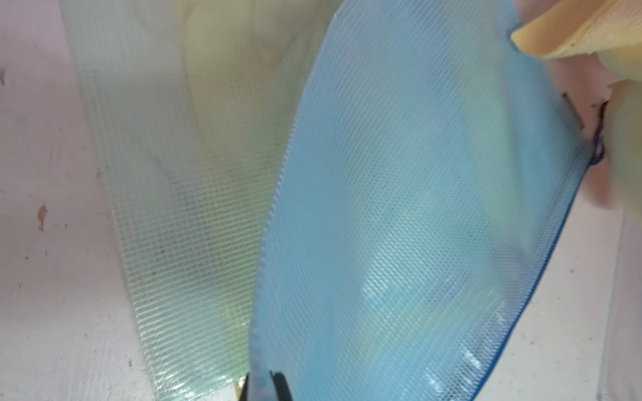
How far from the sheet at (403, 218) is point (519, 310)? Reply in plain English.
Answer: Close to 128 millimeters.
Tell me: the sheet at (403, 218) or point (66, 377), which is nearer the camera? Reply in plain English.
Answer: Point (66, 377) is in front.
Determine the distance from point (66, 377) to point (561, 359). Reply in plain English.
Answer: I get 351 millimeters.
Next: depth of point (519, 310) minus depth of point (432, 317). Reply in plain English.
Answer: By about 42 millimeters.
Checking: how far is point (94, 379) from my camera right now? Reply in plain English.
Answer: 140 millimeters from the camera.
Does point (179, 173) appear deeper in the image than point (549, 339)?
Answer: no
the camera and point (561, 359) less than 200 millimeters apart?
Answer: no
